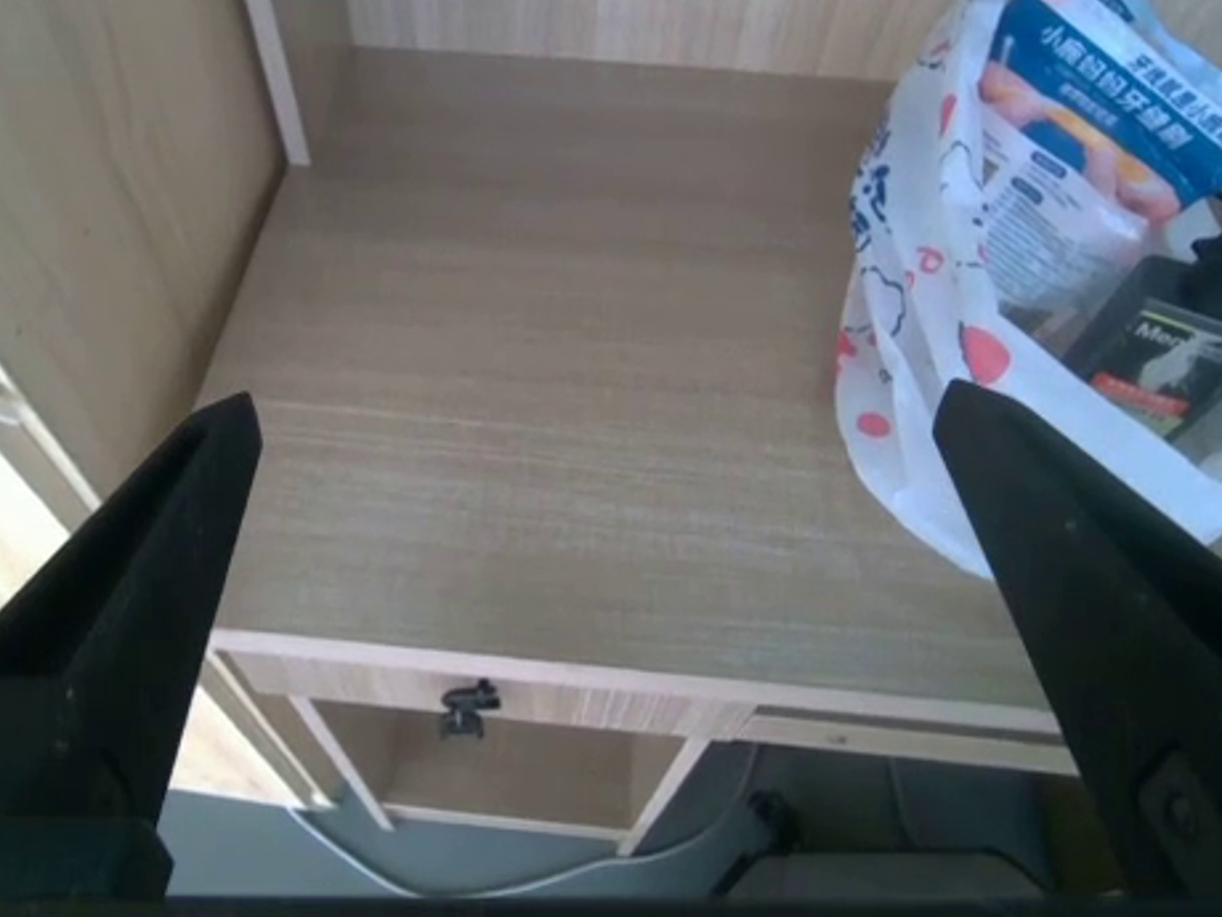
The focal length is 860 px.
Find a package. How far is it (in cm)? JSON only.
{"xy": [1125, 128], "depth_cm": 40.3}
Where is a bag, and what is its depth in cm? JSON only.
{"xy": [928, 333], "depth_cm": 39.8}
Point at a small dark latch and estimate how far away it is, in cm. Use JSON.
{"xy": [474, 700], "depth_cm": 43.6}
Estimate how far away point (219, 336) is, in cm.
52.4
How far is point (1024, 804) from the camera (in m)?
0.997
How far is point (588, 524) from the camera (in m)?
0.435
